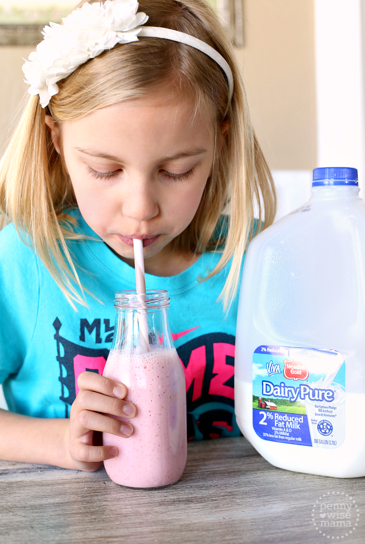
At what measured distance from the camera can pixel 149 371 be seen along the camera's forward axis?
20.0 inches

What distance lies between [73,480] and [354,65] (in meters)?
1.65

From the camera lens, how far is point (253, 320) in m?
0.59

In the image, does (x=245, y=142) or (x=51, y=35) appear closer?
(x=51, y=35)

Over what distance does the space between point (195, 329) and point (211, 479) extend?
0.30m

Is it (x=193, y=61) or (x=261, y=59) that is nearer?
(x=193, y=61)

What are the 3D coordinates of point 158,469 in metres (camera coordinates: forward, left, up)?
(0.51, 0.03, -0.22)

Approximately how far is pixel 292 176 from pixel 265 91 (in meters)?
0.35

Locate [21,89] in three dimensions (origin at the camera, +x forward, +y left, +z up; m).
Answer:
(1.70, 0.60, 0.67)

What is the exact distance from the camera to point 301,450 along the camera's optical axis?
54 centimetres

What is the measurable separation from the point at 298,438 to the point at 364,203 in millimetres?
296

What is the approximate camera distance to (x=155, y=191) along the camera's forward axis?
0.59 meters

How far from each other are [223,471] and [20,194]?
19.9 inches

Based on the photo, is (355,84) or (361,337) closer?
(361,337)

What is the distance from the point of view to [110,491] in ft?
1.68

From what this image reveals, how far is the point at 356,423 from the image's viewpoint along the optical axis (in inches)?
20.1

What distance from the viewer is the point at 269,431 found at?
56 cm

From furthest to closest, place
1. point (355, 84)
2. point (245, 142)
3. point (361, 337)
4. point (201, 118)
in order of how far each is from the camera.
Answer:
point (355, 84) → point (245, 142) → point (201, 118) → point (361, 337)

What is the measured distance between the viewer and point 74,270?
2.45 ft

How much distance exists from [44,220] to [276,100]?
137cm

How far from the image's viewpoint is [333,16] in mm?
1743

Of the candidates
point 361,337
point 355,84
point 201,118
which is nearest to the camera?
point 361,337

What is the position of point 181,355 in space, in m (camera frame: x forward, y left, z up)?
(0.79, 0.00, -0.14)
